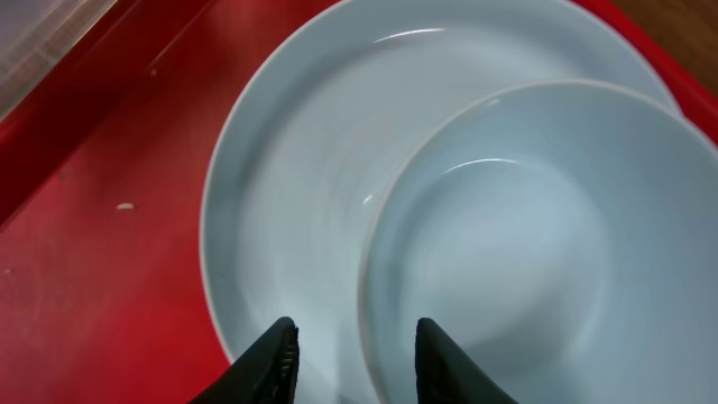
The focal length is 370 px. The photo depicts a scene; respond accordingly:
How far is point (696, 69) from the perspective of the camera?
16.7 cm

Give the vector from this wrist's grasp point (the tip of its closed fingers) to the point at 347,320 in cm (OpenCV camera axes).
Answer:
(-0.3, 1.1, 4.6)

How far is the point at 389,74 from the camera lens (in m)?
0.148

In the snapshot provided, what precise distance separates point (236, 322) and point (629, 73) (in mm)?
174

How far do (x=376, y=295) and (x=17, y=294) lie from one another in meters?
0.133

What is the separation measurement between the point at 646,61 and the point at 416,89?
9.2cm

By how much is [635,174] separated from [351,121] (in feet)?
0.344

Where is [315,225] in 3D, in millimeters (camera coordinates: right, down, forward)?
(-15, 9, 142)

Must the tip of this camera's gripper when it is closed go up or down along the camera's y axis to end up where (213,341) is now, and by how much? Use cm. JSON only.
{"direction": "down", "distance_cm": 1.9}

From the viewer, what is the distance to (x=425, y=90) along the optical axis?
0.150m

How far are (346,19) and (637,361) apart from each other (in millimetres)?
165

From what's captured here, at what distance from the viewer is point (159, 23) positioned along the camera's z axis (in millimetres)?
138

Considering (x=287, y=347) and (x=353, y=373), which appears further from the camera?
(x=353, y=373)

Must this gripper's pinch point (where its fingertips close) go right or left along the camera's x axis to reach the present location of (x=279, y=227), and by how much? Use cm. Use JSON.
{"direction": "left", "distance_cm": 2.9}

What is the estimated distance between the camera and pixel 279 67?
12.9cm

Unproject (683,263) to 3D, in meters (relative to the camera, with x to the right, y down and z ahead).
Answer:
(0.114, 0.022, 0.125)

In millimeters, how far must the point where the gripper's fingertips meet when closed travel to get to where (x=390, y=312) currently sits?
48

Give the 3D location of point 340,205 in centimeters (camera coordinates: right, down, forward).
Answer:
(-0.6, 0.2, 14.4)

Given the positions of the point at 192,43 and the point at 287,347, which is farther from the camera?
the point at 192,43

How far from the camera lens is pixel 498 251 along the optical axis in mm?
143

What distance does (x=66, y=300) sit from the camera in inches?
5.33

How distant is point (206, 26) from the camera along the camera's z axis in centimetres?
14.4

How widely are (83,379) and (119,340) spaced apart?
19 mm

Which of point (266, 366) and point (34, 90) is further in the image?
point (34, 90)

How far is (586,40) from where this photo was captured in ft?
0.462
